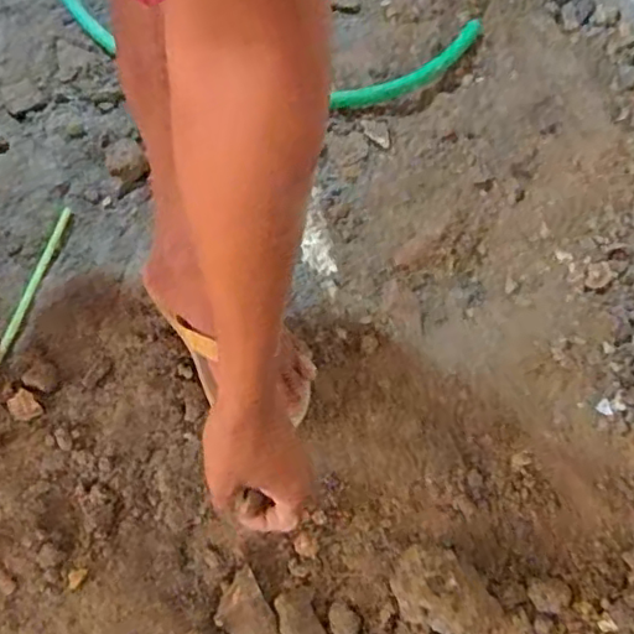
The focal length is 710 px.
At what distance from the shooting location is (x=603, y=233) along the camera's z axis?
2.604 ft

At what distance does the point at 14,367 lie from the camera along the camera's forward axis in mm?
687

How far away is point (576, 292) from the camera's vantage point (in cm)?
77.3

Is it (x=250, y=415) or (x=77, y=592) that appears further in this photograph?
(x=77, y=592)

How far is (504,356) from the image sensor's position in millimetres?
736

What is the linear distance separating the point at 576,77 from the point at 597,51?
0.215ft

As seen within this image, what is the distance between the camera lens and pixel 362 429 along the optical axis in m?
0.673

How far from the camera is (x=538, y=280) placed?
786 mm

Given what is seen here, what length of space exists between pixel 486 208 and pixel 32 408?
53.9 cm

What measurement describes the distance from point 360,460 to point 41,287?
381 mm

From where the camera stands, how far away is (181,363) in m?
0.685

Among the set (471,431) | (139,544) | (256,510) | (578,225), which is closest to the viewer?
(256,510)

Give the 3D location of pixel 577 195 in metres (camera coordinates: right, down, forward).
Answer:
(0.287, -0.133, 0.828)

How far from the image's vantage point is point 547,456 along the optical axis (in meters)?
0.674

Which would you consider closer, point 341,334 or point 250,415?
point 250,415

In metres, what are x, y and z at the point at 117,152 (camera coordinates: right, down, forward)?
(-0.233, -0.187, 0.822)

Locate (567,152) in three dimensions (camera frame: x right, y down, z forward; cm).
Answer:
(28.7, -18.7, 86.4)

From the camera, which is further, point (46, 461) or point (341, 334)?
point (341, 334)

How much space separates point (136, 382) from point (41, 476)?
123 millimetres

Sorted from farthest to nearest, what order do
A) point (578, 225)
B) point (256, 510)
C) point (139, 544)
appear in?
point (578, 225)
point (139, 544)
point (256, 510)

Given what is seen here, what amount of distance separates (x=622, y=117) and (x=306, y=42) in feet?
2.274

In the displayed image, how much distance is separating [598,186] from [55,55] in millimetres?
692

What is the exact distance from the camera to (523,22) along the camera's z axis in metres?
1.016
